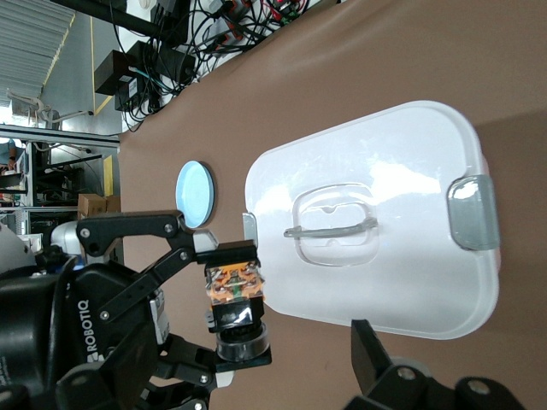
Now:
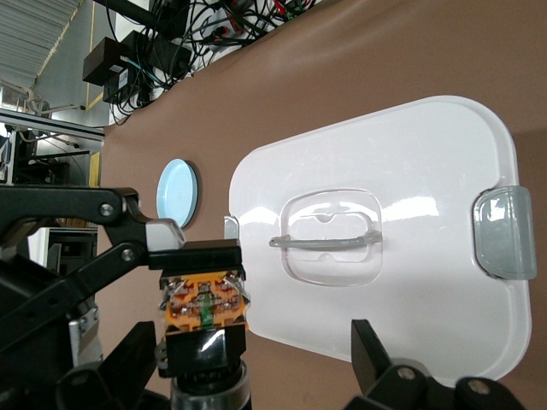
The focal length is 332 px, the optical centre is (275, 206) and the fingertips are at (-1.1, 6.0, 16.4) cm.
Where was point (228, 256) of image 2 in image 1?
[248, 252]
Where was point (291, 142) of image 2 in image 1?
[296, 145]
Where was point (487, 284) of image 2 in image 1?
[461, 256]
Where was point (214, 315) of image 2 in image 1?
[242, 291]
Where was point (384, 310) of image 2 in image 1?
[381, 283]
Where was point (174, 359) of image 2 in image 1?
[218, 320]
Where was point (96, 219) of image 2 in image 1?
[162, 234]
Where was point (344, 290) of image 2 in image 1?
[349, 269]
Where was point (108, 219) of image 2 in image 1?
[170, 234]
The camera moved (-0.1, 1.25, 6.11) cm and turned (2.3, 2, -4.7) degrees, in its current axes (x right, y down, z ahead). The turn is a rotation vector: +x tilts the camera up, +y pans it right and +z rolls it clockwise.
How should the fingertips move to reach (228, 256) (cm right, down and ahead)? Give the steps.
Match in image 1: (248, 252)
Lens distortion: small
With the camera's turn undone = (248, 252) rotated by (-2.3, -2, 4.7) degrees = (232, 263)
Shift in y = 263 - 256 = 7 px, too small to triangulate
Depth ≈ 16.1 cm
Right of the camera = (x - centre x) * depth / focal length = (228 - 275) * 16.1 / 332 = -2.3 cm
Down from the camera = (y - centre y) * depth / focal length = (256 - 206) * 16.1 / 332 = 2.4 cm
Offset = (right, down, depth) - fingertips = (-2.3, 2.4, 16.1) - (-1.1, 6.0, 16.4) = (-1.2, -3.6, -0.3) cm
Between the fingers? no
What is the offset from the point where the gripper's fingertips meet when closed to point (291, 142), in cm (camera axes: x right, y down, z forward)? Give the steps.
Match in image 1: (296, 145)
Lens distortion: small
With the camera's turn undone = (296, 145) rotated by (-2.3, -2, 4.7) degrees = (289, 160)
Shift in y = 160 - 142 = 18 px
Pixels from centre = 160 - 206 = -46 px
Depth = (focal length * move down - pixels from centre * move ahead) / shift = (332 * 1.25 - (-46) * 6.11) / 18 = (415 - (-281.06)) / 18 = 696.06 / 18 = 38.7 cm
Right of the camera = (x - centre x) * depth / focal length = (291 - 275) * 38.7 / 332 = 1.9 cm
Down from the camera = (y - centre y) * depth / focal length = (142 - 206) * 38.7 / 332 = -7.5 cm
Offset = (right, down, depth) - fingertips = (1.9, -7.5, 38.7) - (-1.1, 6.0, 16.4) = (3.0, -13.5, 22.3) cm
Between the fingers? no
